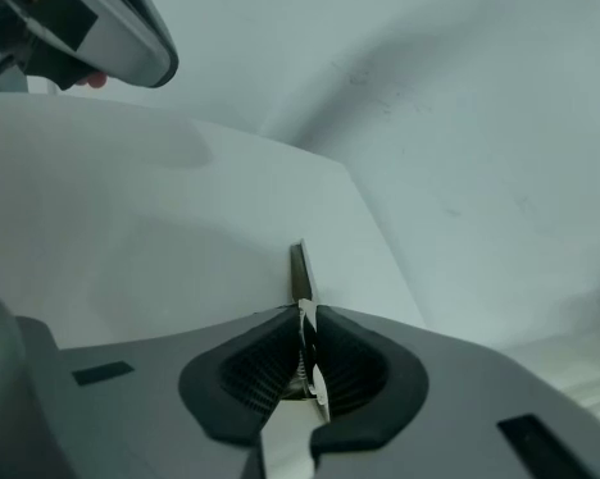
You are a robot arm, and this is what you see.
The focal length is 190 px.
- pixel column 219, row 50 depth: 0.459 m.
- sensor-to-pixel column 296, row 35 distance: 0.450 m.
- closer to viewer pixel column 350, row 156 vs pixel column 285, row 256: Pixel column 285, row 256.
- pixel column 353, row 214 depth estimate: 0.275 m.
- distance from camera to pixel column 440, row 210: 0.224 m.
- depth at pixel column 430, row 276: 0.236 m.
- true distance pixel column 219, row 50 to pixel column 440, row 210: 0.808 m.
